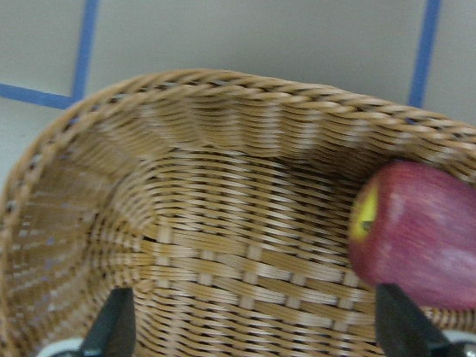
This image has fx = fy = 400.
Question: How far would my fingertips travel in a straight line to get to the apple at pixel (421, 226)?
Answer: About 11.3 centimeters

